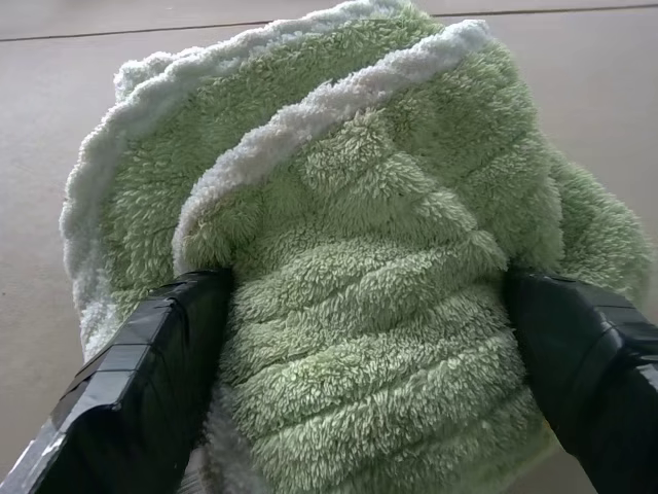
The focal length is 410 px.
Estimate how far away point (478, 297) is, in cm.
8.5
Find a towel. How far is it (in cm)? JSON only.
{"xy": [370, 258], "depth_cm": 8.4}
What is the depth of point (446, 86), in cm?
9.2
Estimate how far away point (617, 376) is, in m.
0.061
